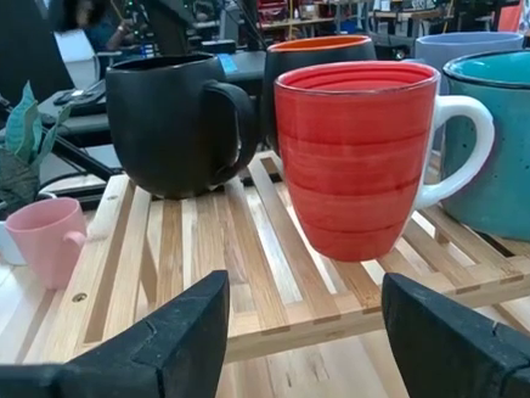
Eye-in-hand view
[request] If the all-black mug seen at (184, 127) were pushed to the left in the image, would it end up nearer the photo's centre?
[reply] no
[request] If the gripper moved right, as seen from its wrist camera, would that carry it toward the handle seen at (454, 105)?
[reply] yes
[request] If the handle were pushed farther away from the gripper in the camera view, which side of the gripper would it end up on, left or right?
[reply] right
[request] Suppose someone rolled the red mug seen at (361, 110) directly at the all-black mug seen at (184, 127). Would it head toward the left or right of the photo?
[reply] left
